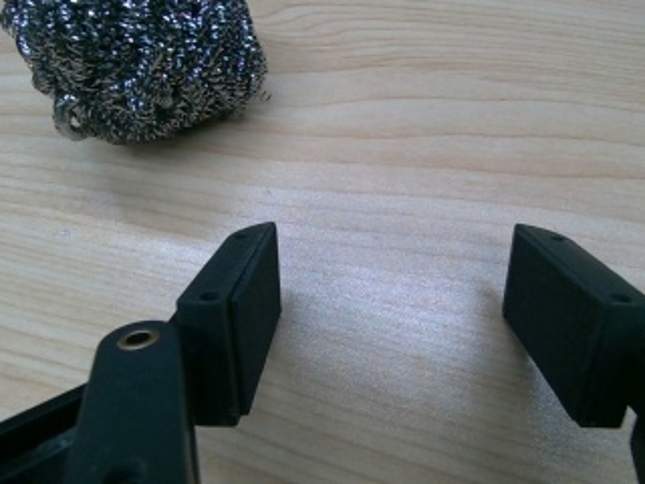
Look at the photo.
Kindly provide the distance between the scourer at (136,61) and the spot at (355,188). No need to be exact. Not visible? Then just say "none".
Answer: about 63 mm
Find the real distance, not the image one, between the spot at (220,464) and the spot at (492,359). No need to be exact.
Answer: about 65 mm
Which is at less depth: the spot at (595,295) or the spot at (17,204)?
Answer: the spot at (595,295)
